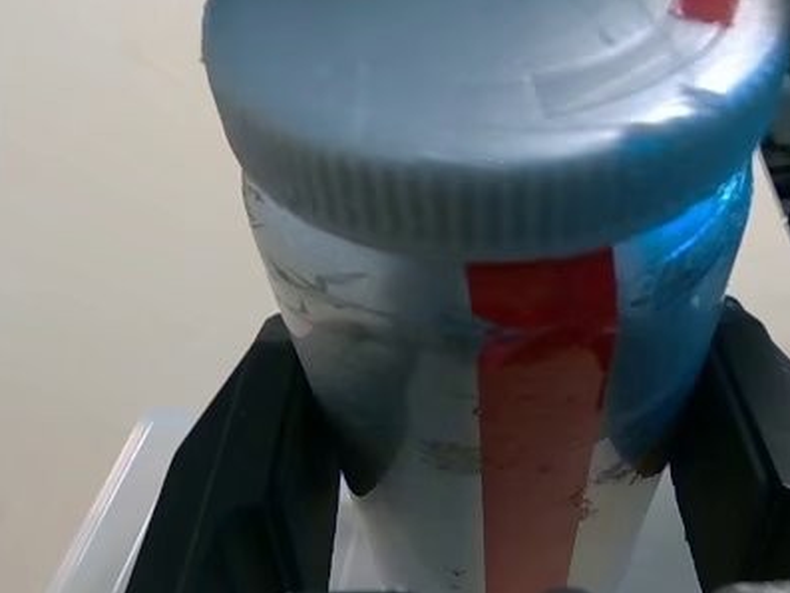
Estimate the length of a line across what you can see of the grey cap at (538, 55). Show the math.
Actual span ≈ 4.7 cm
Edge pixels: (203, 55), (785, 55)
Span in the image = 785 - 203 = 582 px
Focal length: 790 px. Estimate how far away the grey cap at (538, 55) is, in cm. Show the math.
Depth = focal length · actual span / span in the image = 790 · 4.7 / 582 = 6.4 cm
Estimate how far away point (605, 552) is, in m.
0.107
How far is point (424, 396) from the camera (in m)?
0.077
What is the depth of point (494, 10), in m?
0.065
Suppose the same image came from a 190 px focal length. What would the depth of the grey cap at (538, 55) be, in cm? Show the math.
Depth = focal length · actual span / span in the image = 190 · 4.7 / 582 = 1.5 cm
